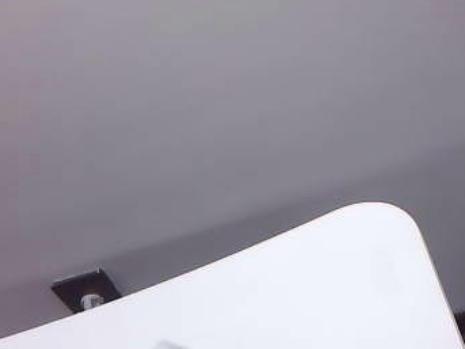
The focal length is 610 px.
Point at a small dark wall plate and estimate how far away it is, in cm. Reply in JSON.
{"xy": [71, 288], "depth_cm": 98.9}
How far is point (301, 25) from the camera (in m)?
0.755
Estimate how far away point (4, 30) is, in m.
0.718
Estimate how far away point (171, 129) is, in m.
0.825
